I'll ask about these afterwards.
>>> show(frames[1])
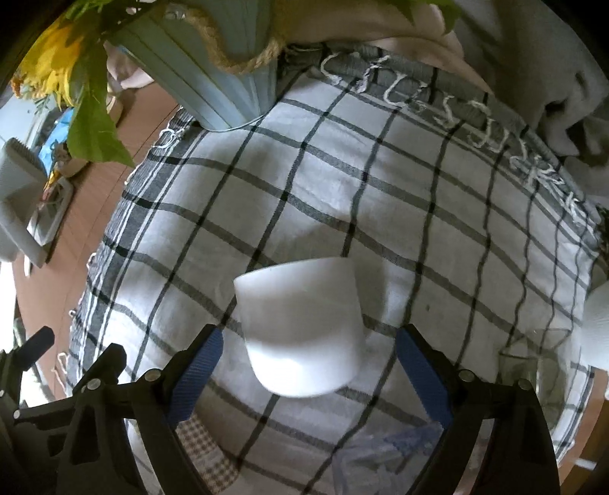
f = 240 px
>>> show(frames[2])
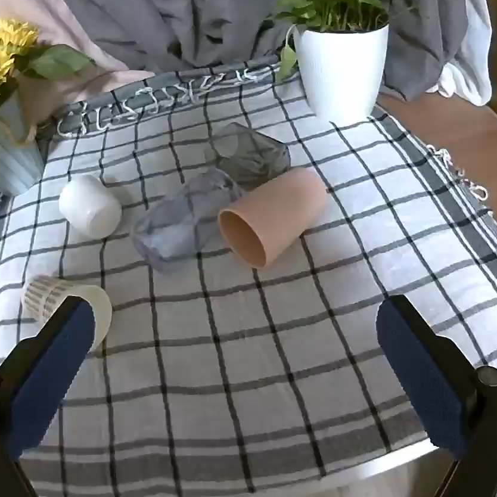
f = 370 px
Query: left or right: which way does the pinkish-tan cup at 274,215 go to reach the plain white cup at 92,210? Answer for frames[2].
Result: left
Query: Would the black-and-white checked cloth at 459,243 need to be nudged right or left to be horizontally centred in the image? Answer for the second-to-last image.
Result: left
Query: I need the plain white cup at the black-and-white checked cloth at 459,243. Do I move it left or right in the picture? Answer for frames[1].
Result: right
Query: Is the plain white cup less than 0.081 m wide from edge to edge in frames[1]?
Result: Yes.
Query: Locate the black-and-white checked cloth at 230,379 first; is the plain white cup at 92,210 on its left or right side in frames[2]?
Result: left
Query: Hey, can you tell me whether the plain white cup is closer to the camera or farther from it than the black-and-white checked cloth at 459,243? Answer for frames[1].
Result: closer
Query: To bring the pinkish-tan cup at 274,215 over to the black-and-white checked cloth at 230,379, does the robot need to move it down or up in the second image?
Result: down
